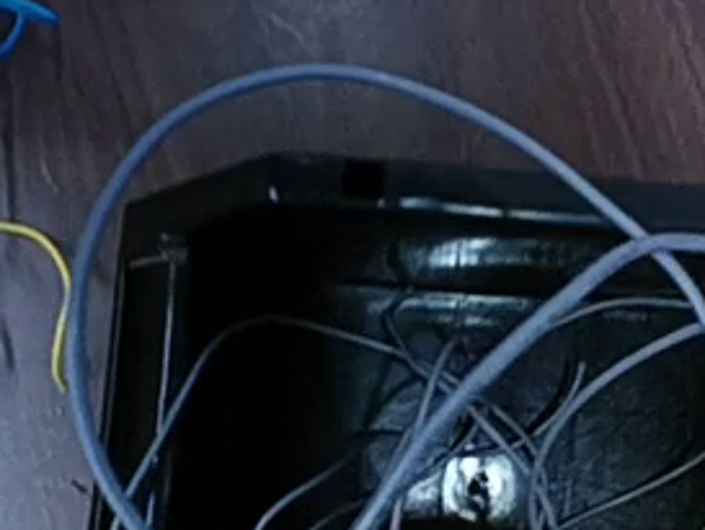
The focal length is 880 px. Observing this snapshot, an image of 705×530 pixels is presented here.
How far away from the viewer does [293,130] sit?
0.234 metres

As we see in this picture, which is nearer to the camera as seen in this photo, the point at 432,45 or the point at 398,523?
the point at 398,523

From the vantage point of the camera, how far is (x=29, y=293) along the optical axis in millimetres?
227

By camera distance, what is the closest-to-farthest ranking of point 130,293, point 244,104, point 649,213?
point 649,213, point 130,293, point 244,104

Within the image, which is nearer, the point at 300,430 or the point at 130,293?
the point at 130,293

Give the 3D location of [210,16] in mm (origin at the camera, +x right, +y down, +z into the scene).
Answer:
(-40, -70, 240)

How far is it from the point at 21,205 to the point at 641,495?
0.184 meters

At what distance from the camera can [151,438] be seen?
175 mm

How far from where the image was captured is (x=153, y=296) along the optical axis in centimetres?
18.4

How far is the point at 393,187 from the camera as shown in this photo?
150 millimetres

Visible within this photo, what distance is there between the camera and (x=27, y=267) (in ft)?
0.749

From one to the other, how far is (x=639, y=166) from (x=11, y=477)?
0.188 metres

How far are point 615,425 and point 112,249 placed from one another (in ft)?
0.459

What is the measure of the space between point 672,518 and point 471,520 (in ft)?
0.175

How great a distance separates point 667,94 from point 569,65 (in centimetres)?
3.0

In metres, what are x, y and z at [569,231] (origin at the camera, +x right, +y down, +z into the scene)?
(0.039, -0.005, 0.153)

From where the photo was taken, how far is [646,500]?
0.703ft

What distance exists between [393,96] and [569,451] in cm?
10.5

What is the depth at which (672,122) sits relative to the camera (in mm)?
233

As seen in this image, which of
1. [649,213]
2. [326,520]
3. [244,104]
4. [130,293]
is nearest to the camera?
[649,213]

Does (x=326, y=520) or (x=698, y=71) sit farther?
(x=698, y=71)

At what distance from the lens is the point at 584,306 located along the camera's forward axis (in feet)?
0.717

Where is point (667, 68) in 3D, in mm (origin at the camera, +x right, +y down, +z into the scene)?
(91, -54, 236)
